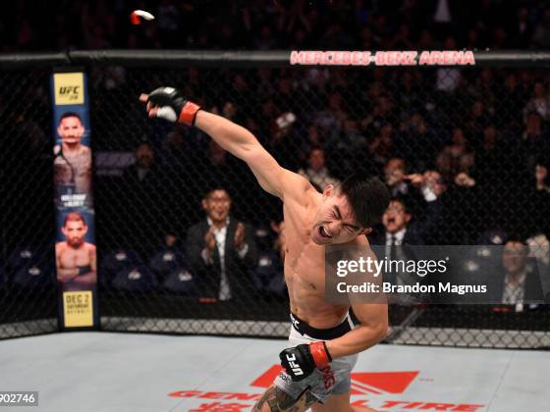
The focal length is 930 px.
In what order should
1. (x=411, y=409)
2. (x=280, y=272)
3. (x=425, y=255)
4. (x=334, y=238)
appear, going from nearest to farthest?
(x=334, y=238) < (x=411, y=409) < (x=425, y=255) < (x=280, y=272)

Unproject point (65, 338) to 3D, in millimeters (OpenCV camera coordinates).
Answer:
(-1379, 875, 6108)

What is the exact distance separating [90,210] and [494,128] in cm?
307

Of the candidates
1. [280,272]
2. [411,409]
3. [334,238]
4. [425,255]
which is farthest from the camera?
[280,272]

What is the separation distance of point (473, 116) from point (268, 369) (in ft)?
9.43

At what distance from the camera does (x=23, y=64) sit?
5.91m

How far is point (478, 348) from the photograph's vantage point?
19.0 feet

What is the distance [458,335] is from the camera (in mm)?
6017

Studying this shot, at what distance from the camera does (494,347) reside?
5.81 m

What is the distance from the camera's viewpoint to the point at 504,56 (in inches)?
221

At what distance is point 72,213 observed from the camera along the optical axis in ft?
20.1

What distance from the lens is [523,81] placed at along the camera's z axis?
7.58 metres

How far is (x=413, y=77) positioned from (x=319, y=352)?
500cm

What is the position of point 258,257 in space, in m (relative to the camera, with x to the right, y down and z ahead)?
(-0.12, 0.38, 6.88)

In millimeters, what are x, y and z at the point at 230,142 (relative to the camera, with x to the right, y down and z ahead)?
(-172, -244, 3587)

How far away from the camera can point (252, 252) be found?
680cm

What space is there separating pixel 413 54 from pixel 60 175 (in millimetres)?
2406

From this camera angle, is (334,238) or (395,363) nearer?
(334,238)

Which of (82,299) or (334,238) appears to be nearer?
(334,238)

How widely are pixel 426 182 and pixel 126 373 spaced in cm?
257

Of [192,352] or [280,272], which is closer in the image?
[192,352]

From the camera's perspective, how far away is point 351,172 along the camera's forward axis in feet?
23.4

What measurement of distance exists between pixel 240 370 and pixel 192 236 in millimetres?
1639
